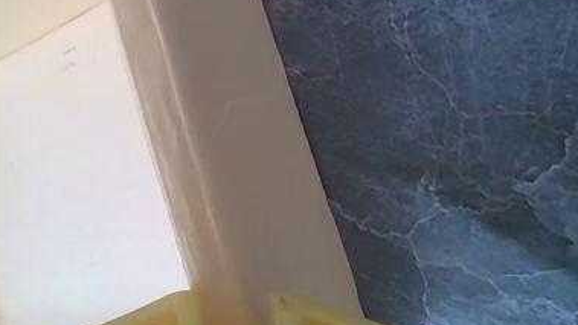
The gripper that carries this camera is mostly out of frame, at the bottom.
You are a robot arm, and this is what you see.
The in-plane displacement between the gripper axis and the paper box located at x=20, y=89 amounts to 6.3 centimetres left and 0.0 centimetres up.
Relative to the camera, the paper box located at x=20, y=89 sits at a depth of 16.9 centimetres.
